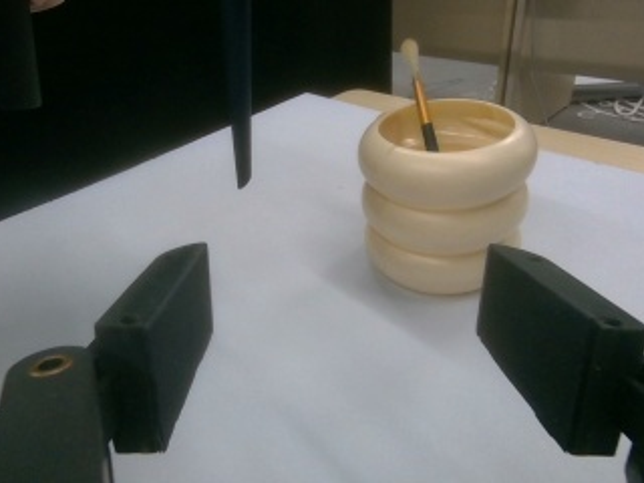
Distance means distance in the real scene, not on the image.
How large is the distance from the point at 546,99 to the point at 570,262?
1.702 meters

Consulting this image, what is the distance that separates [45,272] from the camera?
0.352 m

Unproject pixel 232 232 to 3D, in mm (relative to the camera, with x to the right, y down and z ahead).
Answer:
(-76, -8, 370)

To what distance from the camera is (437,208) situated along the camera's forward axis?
24.1cm

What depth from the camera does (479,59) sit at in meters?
1.605

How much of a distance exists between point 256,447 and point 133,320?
0.172 metres

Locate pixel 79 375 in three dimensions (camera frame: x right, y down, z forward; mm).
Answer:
(-34, 19, 60)

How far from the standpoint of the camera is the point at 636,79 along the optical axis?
1.321 meters

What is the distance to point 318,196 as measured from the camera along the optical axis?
15.85 inches

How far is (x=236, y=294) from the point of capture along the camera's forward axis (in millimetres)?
308

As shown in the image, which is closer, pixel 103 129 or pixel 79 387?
pixel 79 387

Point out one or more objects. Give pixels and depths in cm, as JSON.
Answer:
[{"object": "small brush", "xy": [417, 85], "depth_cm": 28.2}, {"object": "cream ribbed cup", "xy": [447, 192], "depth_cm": 23.1}]

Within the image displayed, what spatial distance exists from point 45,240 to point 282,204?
222 mm

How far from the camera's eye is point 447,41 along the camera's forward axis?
5.451ft

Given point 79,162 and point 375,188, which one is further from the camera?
point 79,162

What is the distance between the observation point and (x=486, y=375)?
235 millimetres

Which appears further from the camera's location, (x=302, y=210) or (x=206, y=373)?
(x=302, y=210)

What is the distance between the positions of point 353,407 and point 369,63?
3.812 feet
